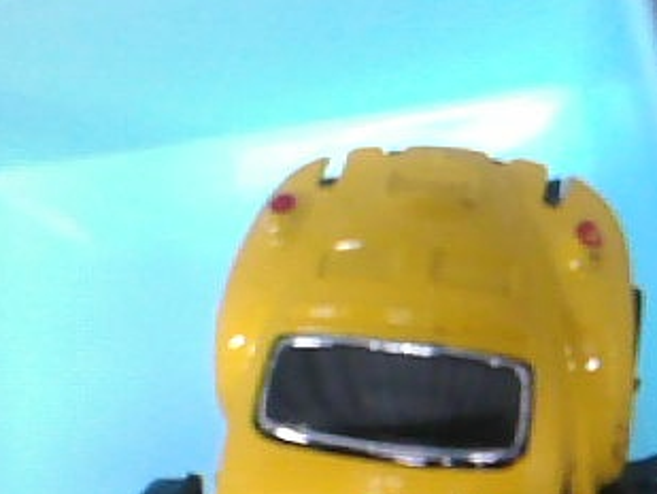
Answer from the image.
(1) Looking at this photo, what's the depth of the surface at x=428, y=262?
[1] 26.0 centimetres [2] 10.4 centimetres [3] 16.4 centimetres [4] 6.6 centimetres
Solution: [2]
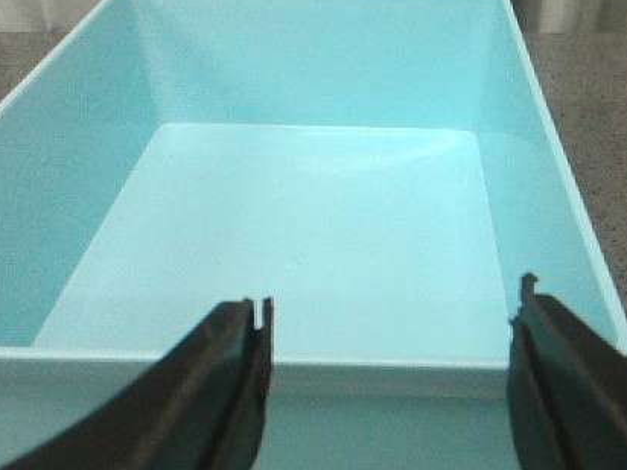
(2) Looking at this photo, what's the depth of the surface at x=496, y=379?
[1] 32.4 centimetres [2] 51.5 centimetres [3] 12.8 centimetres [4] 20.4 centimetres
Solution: [4]
